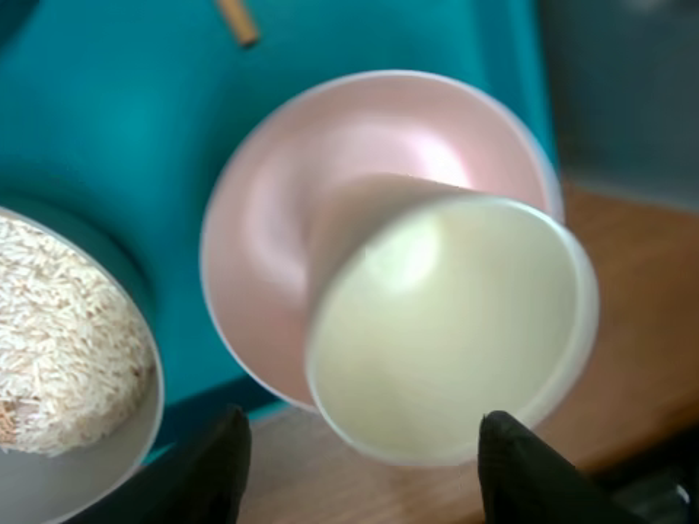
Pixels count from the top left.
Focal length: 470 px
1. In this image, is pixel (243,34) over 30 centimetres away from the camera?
no
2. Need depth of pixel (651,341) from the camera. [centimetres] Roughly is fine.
Roughly 25 centimetres from the viewpoint.
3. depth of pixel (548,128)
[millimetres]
Looks like 191 millimetres.
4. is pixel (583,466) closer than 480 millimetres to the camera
yes
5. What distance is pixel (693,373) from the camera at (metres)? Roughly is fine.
Depth: 0.27 metres.
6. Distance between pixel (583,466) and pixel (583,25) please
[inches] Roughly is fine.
I'd say 9 inches.
